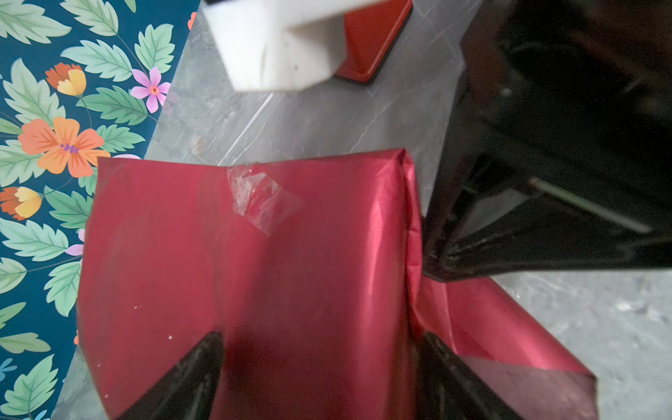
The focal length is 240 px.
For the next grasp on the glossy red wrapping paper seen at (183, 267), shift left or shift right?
Left, as far as I can tell.
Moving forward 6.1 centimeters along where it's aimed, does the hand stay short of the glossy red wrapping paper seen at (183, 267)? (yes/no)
no
